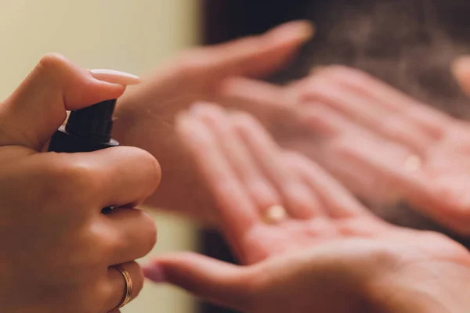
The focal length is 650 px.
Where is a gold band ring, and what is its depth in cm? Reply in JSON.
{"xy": [126, 287], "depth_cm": 26.7}
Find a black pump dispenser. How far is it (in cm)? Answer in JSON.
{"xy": [86, 130], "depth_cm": 25.4}
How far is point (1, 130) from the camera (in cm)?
24.4
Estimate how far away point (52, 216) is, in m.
0.24
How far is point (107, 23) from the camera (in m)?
0.34
